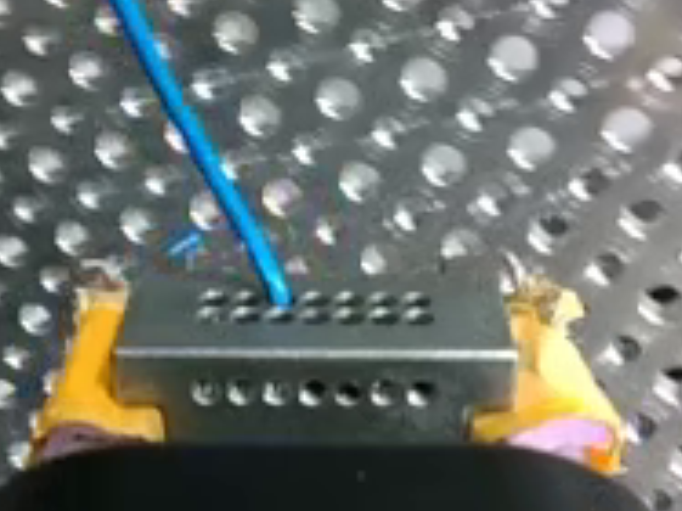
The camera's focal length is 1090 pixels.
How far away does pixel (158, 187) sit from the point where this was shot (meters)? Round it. 0.27 meters
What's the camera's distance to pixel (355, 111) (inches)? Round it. 10 inches
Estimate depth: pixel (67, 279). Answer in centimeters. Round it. 29 centimeters
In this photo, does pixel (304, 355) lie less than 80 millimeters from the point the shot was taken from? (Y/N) N
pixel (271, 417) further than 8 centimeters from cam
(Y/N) Y
